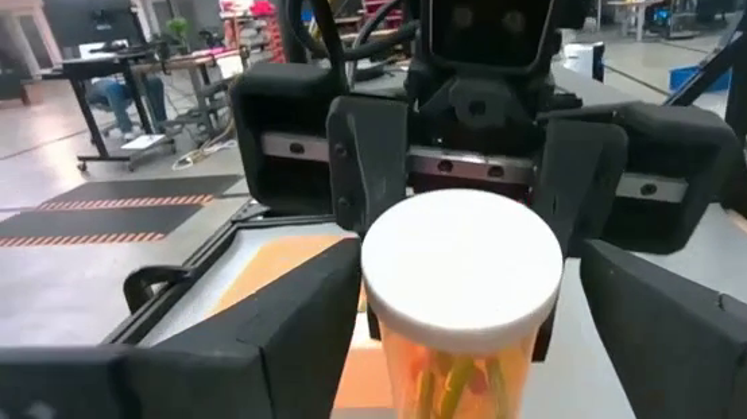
### Can I get the width of the cap at pixel <461, 252>? Measure in inches.
My estimate is 1.7 inches.

### What's the camera's distance to the cap at pixel <461, 252>? Measure in inches.
Roughly 3.8 inches from the viewpoint.

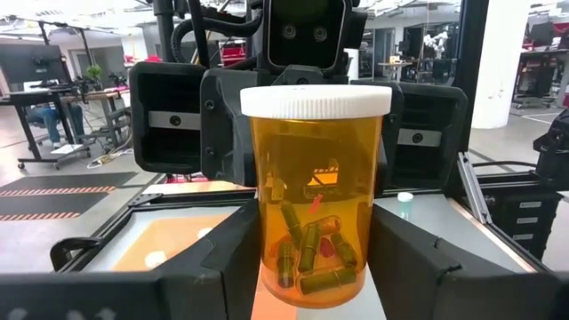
### What's the camera's distance to the cap at pixel <331, 101>? Measure in inches.
Roughly 2.7 inches from the viewpoint.

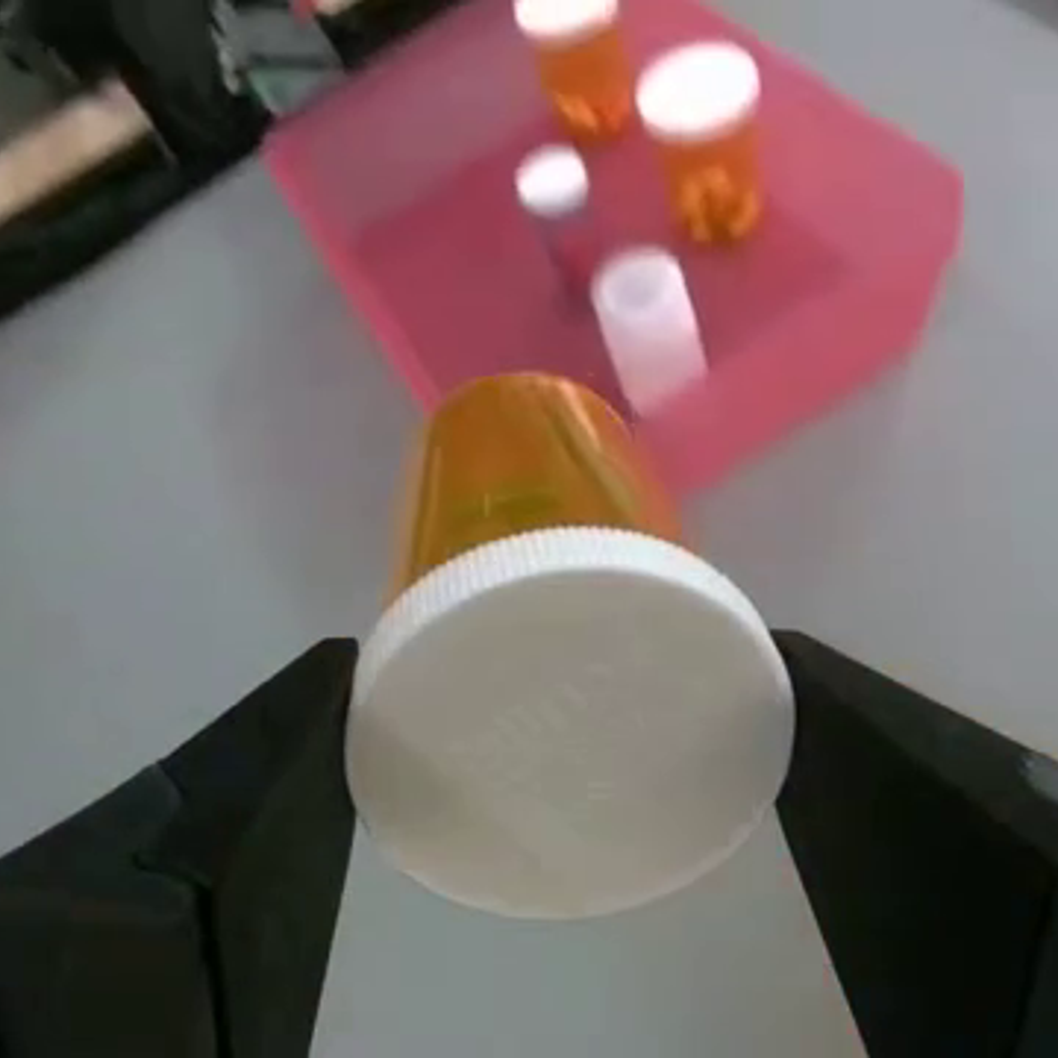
### What's the camera's distance to the pink bin at pixel <392, 157>? Measure in inches.
Roughly 18.2 inches from the viewpoint.

